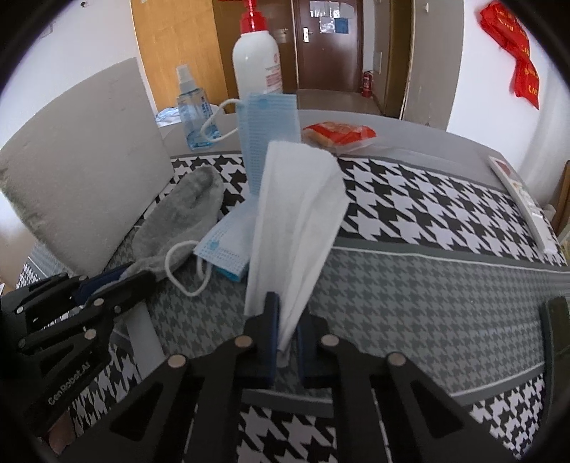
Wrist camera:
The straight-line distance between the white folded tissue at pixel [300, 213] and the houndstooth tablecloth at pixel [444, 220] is 0.144m.
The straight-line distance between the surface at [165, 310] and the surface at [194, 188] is 0.113m.
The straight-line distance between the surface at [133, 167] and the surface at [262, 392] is 0.222m.
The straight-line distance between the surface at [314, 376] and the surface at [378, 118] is 0.380m.
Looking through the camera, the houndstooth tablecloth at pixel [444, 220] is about 0.162m away.
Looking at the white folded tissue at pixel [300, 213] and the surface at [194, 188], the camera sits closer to the white folded tissue at pixel [300, 213].
